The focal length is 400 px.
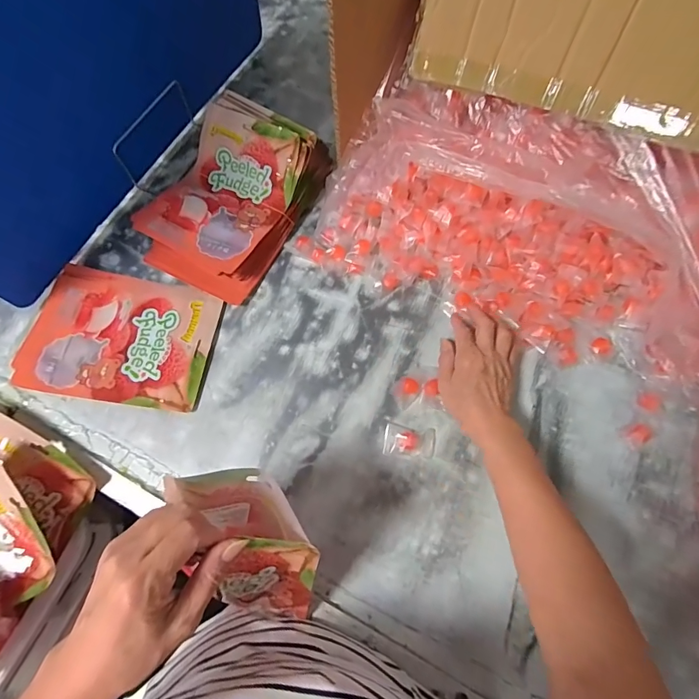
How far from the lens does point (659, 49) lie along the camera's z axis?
0.37 meters

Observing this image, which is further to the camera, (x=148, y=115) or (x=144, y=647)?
(x=148, y=115)

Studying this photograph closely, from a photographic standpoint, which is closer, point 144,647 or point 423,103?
point 144,647

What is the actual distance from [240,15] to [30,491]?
75.4 centimetres

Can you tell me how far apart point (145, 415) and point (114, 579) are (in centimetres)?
25.9

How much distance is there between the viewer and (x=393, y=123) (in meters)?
0.42

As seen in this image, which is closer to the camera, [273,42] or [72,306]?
[72,306]

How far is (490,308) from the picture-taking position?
51.8 centimetres

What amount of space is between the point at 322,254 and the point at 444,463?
0.30 meters

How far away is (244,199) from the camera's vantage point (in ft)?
1.81

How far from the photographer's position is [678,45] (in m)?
0.36

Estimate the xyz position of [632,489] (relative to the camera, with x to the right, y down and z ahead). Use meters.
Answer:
(0.312, 0.155, 0.443)

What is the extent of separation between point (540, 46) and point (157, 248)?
1.649 ft

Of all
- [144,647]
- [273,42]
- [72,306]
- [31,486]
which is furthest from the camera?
[273,42]

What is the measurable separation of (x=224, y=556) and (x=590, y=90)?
534 mm

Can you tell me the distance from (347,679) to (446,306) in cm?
39.2

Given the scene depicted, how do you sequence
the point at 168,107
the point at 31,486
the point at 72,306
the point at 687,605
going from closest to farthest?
1. the point at 687,605
2. the point at 31,486
3. the point at 72,306
4. the point at 168,107

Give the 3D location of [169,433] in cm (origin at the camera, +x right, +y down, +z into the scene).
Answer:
(-20.9, 9.7, 46.7)

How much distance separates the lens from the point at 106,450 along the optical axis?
0.47 meters

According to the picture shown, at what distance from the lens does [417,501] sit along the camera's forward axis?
1.448 ft

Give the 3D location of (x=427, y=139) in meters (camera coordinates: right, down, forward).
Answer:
(0.083, -0.223, 0.427)

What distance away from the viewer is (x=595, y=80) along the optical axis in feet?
1.31

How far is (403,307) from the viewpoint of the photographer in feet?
1.72
